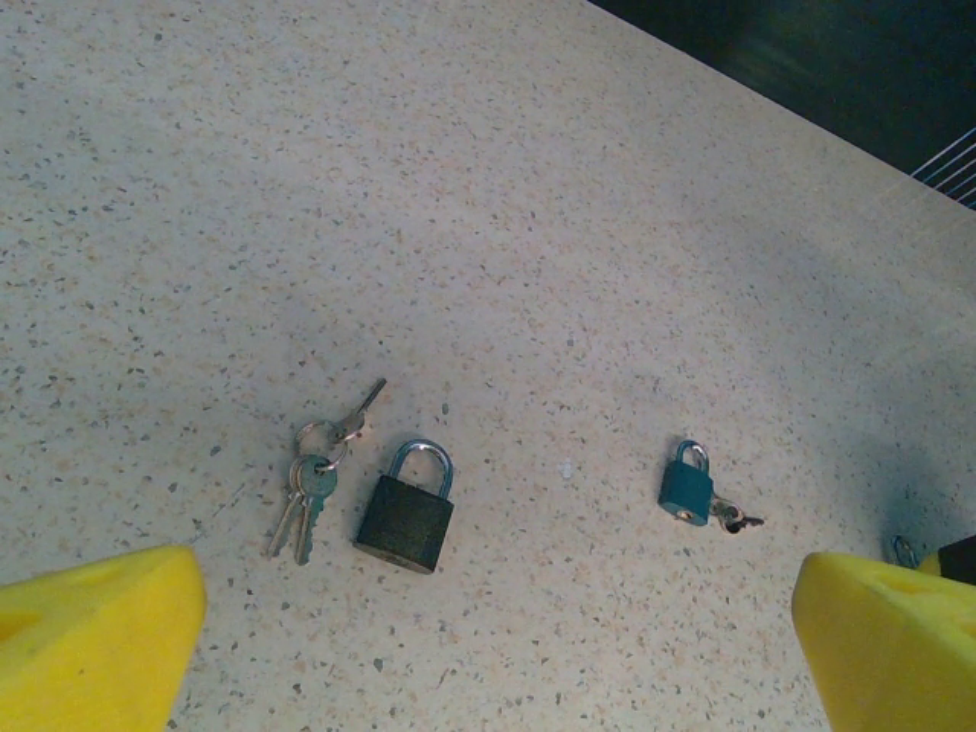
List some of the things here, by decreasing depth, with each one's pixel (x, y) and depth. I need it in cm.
1. silver key: [731, 517], 30.2 cm
2. blue padlock: [687, 493], 28.9 cm
3. silver key: [353, 426], 23.9 cm
4. silver key: [317, 476], 22.5 cm
5. black padlock: [406, 526], 22.3 cm
6. silver key: [296, 497], 22.0 cm

